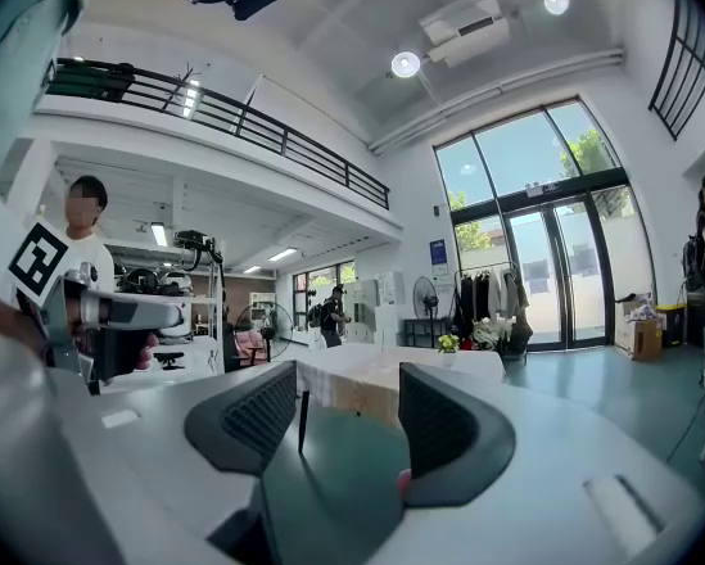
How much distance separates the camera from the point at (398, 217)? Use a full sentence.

The point at (398, 217) has a depth from the camera of 3.98 metres.

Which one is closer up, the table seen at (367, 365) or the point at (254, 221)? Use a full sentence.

Between the table seen at (367, 365) and the point at (254, 221), the lens is nearest to the table seen at (367, 365).

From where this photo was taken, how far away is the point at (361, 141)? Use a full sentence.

The z-distance from the camera to the point at (361, 141) is 3.88 metres.

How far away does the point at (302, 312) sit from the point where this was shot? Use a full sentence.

Relative to the camera, the point at (302, 312) sits at a depth of 6.39 metres.

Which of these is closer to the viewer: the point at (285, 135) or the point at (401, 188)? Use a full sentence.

Between the point at (285, 135) and the point at (401, 188), the one that comes first in depth is the point at (285, 135).

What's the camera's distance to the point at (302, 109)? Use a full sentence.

Relative to the camera, the point at (302, 109) sits at a depth of 2.72 metres.

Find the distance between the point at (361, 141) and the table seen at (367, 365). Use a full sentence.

As the crow flies, the point at (361, 141) to the table seen at (367, 365) is 4.73 metres.

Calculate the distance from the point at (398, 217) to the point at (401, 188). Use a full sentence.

A straight line from the point at (398, 217) to the point at (401, 188) would be 0.70 metres long.

